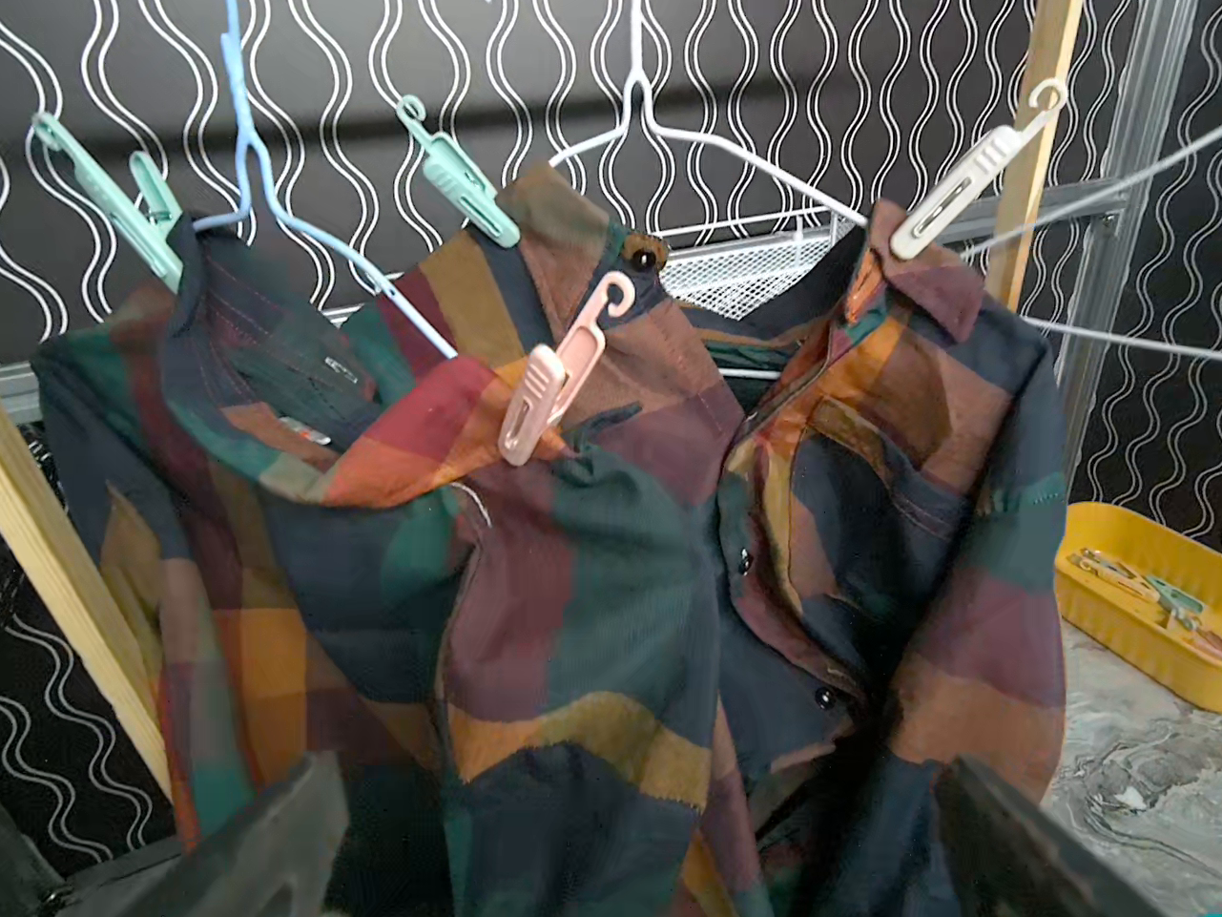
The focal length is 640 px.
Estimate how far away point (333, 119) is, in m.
0.437
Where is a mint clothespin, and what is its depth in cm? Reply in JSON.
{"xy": [454, 175], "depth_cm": 29.7}
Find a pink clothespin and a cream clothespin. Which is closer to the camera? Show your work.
Pink clothespin: pixel (555, 374), depth ≈ 19.5 cm
Cream clothespin: pixel (988, 155), depth ≈ 25.1 cm
Comparison: 19.5 < 25.1
Closer to the camera: pink clothespin
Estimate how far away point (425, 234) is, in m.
0.481
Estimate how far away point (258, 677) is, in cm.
36.7
